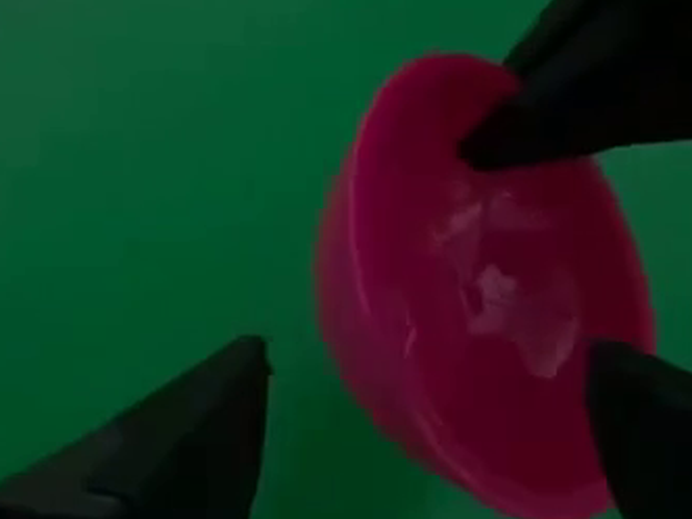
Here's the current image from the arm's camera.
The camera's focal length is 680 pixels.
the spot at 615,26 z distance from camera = 6.6 in
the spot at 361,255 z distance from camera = 5.4 in
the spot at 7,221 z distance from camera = 12.9 in
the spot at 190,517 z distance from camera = 2.9 in
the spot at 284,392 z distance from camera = 12.2 in
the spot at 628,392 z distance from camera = 3.6 in
